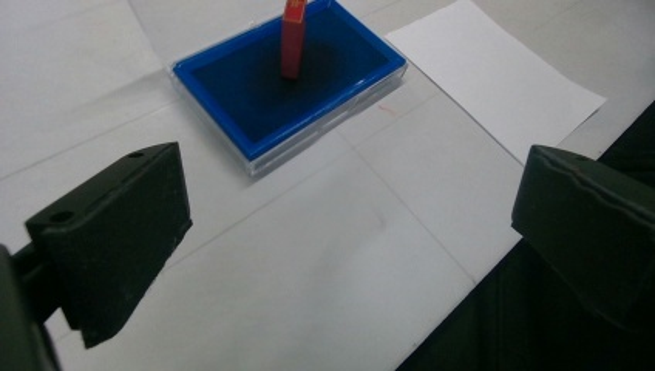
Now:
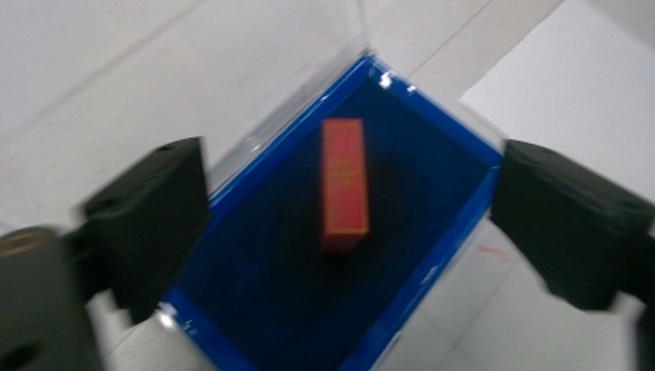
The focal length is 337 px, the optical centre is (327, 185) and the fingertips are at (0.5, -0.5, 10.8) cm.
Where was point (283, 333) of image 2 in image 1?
[251, 108]
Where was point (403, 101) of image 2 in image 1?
[345, 20]
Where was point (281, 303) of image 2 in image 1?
[253, 95]
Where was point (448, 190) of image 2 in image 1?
[362, 64]
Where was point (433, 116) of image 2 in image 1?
[361, 30]
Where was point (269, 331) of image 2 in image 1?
[243, 106]
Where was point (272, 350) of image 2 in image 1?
[243, 114]
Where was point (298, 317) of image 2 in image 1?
[261, 103]
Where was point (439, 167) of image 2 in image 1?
[359, 54]
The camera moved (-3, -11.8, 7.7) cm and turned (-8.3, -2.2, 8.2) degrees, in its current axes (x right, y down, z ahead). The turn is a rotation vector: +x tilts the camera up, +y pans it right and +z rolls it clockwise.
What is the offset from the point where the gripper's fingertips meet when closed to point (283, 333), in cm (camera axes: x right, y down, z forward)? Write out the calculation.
In image 1: (251, 108)
Lens distortion: small
Corrected for the turn = (251, 108) rotated by (8.3, 2.2, -8.2) degrees = (247, 67)
Disparity in y = 67 - 333 = -266 px
Pixels from centre = 67 - 185 = -118 px
Depth = (focal length * move down - pixels from centre * move ahead) / disparity = (337 * (-11.8) - (-118) * 7.7) / (-266) = (-3976.6 - (-908.6)) / (-266) = -3068 / (-266) = 11.5 cm
Right of the camera = (x - centre x) * depth / focal length = (283 - 327) * 11.5 / 337 = -1.5 cm
Down from the camera = (y - centre y) * depth / focal length = (333 - 185) * 11.5 / 337 = 5.1 cm
Offset = (right, down, depth) - fingertips = (-1.5, 5.1, 11.5) - (0.5, -0.5, 10.8) = (-2.0, 5.6, 0.7) cm
If I closed now, would that point be between the fingertips? no
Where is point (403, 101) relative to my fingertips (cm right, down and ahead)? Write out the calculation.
In image 1: (345, 20)
Lens distortion: small
Corrected for the turn = (345, 20) rotated by (8.3, 2.2, -8.2) degrees = (331, -48)
Disparity in y = -48 - 101 = -149 px
Pixels from centre = -48 - 185 = -233 px
Depth = (focal length * move down - pixels from centre * move ahead) / disparity = (337 * (-11.8) - (-233) * 7.7) / (-149) = (-3976.6 - (-1794.1)) / (-149) = -2182.5 / (-149) = 14.6 cm
Right of the camera = (x - centre x) * depth / focal length = (403 - 327) * 14.6 / 337 = 3.3 cm
Down from the camera = (y - centre y) * depth / focal length = (101 - 185) * 14.6 / 337 = -3.6 cm
Offset = (right, down, depth) - fingertips = (3.3, -3.6, 14.6) - (0.5, -0.5, 10.8) = (2.8, -3.1, 3.8) cm
If I closed now, would that point be between the fingertips? no
